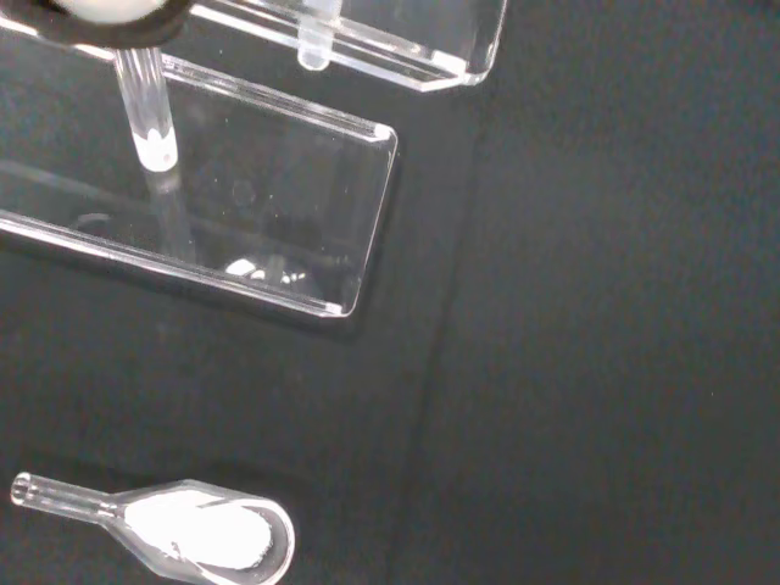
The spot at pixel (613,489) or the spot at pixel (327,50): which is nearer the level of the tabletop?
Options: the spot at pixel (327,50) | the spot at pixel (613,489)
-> the spot at pixel (613,489)
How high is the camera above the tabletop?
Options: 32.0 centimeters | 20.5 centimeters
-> 32.0 centimeters
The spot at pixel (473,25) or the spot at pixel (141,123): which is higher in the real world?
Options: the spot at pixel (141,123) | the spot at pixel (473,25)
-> the spot at pixel (473,25)
